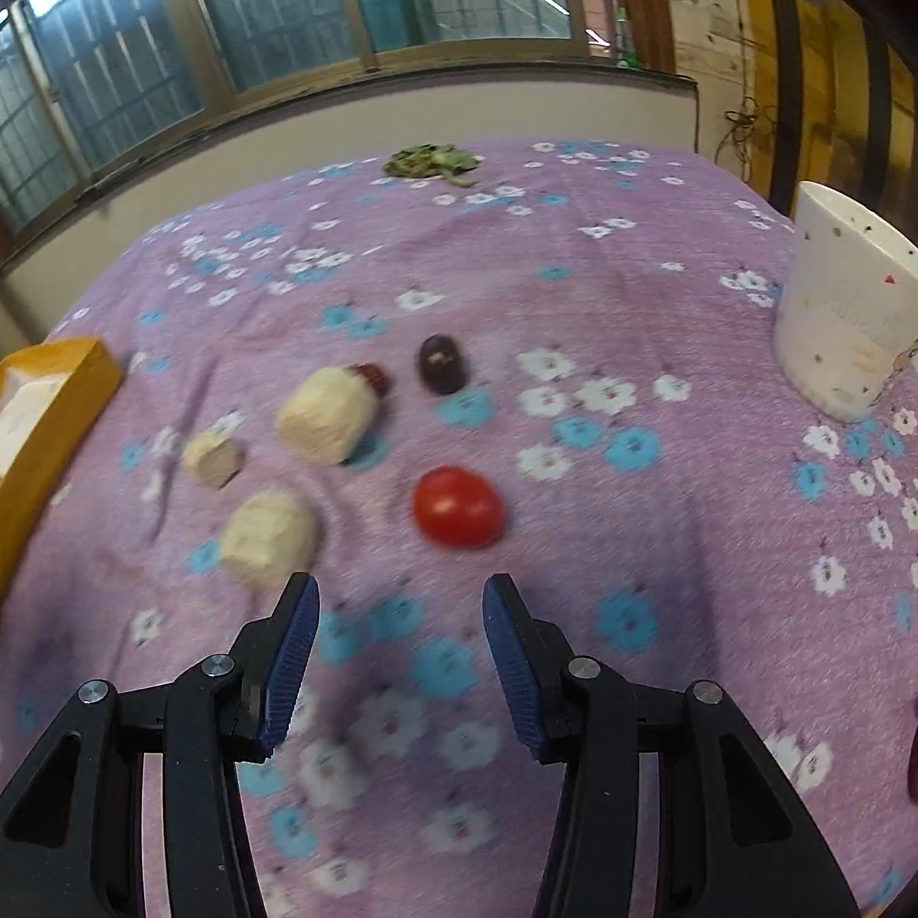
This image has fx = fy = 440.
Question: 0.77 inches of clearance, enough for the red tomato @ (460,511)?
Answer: no

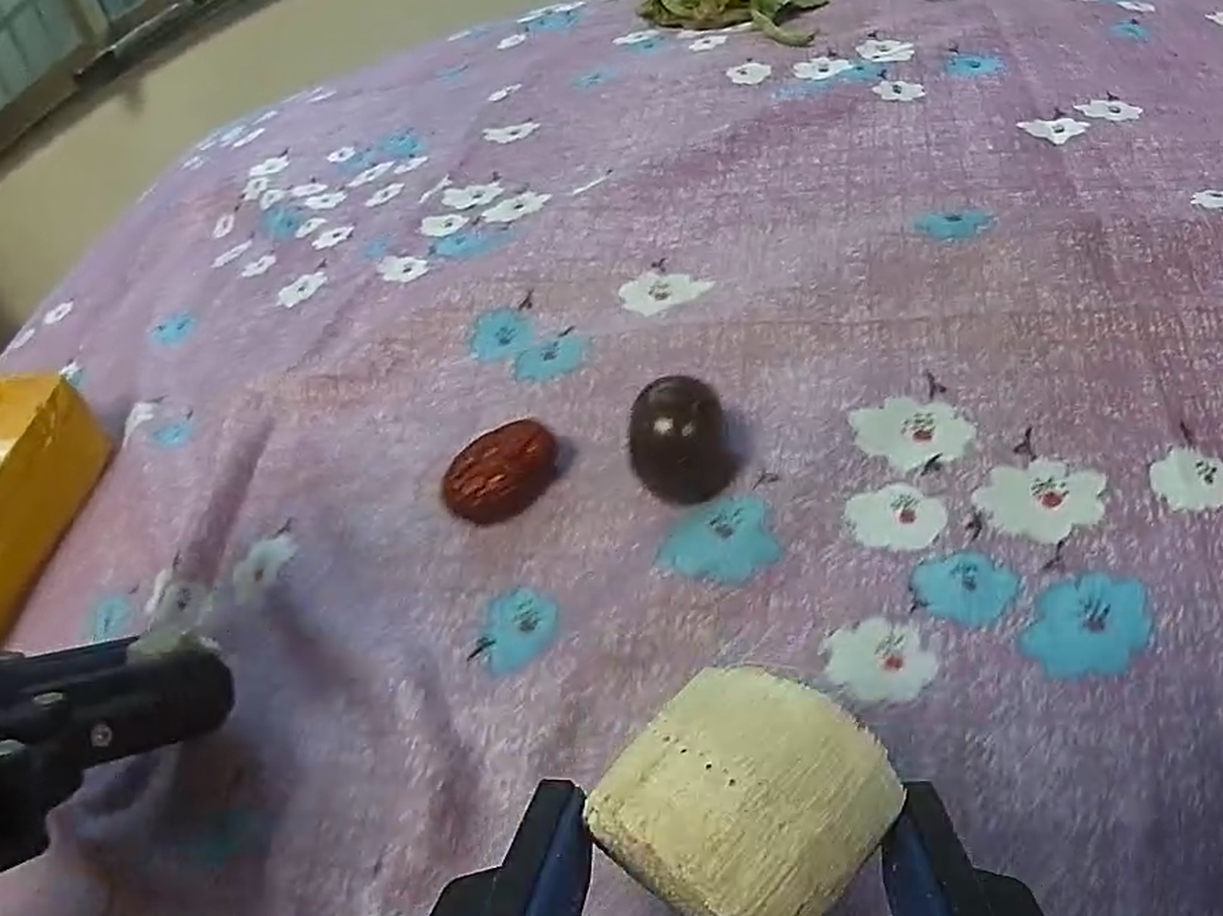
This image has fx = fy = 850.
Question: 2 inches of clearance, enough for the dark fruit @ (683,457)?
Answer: yes

